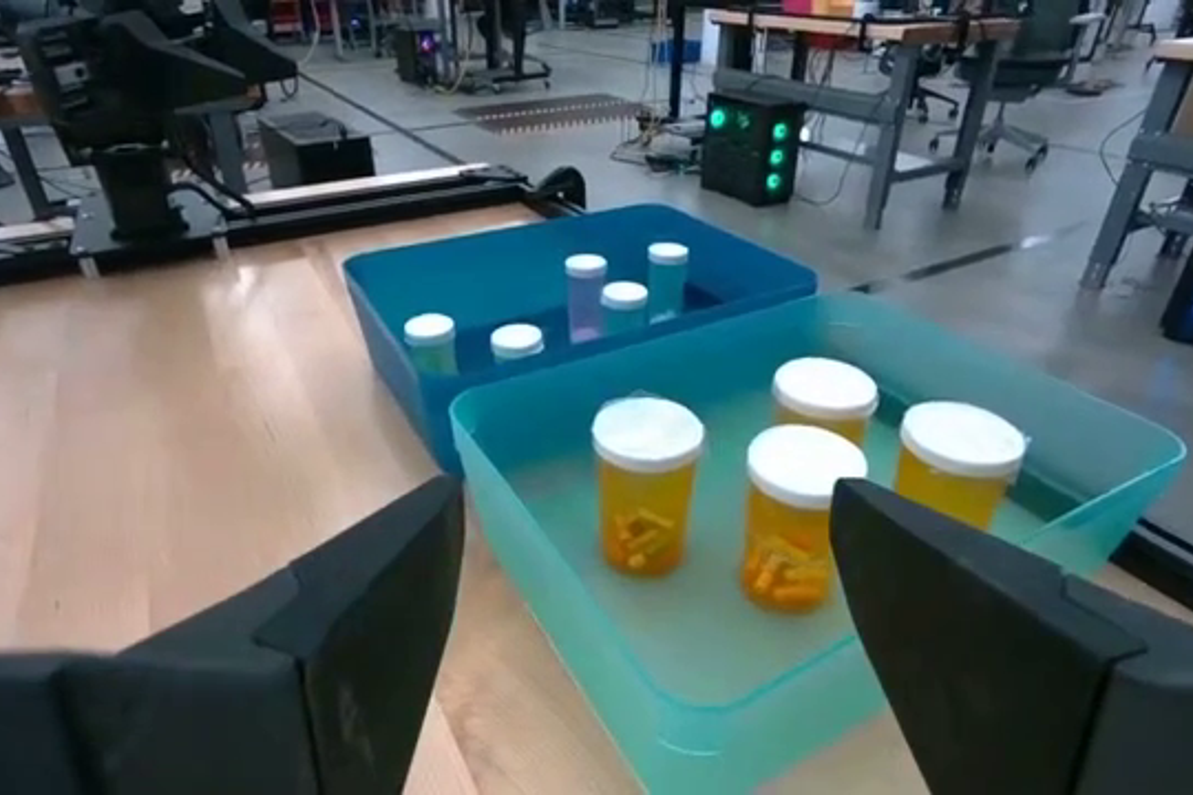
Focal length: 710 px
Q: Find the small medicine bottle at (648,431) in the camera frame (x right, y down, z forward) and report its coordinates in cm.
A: [2.9, 1.6, 29.3]
